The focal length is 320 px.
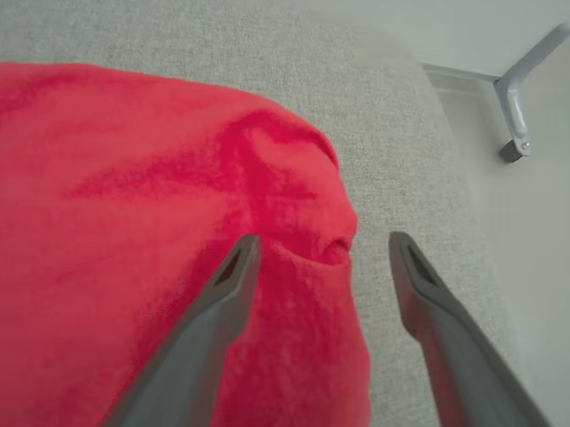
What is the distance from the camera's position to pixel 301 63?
7.61 inches

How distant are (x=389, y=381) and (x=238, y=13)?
218 mm

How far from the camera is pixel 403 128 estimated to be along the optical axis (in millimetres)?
199

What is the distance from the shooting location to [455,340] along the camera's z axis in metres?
0.068

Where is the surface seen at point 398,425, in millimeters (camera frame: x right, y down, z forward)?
(51, 95, 139)

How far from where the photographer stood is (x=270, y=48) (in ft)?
0.626

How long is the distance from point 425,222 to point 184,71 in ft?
0.503

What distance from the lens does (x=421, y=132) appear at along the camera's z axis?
8.13 inches

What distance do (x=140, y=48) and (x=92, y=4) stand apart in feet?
0.116

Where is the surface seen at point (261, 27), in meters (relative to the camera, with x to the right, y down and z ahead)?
(-0.014, -0.112, 0.195)

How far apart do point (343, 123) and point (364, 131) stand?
0.013 m

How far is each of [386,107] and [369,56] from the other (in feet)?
0.147

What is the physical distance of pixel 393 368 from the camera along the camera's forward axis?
14.7cm

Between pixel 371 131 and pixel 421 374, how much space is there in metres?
0.134

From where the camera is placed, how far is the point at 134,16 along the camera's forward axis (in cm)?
17.3

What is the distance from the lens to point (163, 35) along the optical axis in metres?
0.174

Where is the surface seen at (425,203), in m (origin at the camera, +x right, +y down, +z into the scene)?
(0.083, -0.006, 0.186)

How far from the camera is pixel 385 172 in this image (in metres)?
0.183
